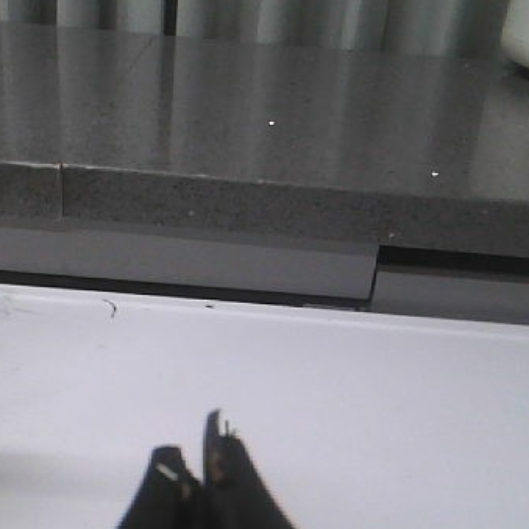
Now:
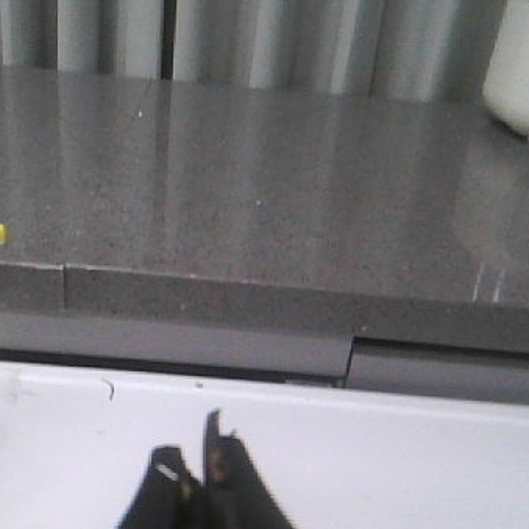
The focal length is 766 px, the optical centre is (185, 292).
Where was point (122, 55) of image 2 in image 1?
[123, 15]
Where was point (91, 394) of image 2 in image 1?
[91, 312]
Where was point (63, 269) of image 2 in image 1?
[60, 168]
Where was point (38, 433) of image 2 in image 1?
[32, 346]
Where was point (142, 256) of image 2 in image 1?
[147, 161]
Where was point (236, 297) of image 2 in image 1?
[250, 201]
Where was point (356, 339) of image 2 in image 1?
[382, 251]
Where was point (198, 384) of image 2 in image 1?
[209, 305]
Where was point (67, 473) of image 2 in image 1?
[64, 382]
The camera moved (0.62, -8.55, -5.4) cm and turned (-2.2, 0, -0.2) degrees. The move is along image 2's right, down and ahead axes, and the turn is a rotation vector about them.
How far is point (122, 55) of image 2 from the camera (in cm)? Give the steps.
Match in image 1: (123, 15)
Lens distortion: small
Without the rotation = (123, 15) rotated by (2.2, 0, 0.2) degrees = (123, -19)
Disparity in y = -19 - 55 = -74 px
Pixels from centre = -19 - 292 = -311 px
Depth = (focal length × move down - pixels from centre × move ahead) / disparity = (766 × (-8.55) - (-311) × (-5.4)) / (-74) = (-6549.3 - 1679.4) / (-74) = -8228.7 / (-74) = 111.2 cm
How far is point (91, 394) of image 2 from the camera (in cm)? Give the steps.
Match in image 1: (91, 312)
Lens distortion: small
Without the rotation = (91, 312) rotated by (2.2, 0, 0.2) degrees = (91, 282)
Disparity in y = 282 - 394 = -112 px
Pixels from centre = 282 - 292 = -10 px
Depth = (focal length × move down - pixels from centre × move ahead) / disparity = (766 × (-8.55) - (-10) × (-5.4)) / (-112) = (-6549.3 - 54) / (-112) = -6603.3 / (-112) = 59.0 cm
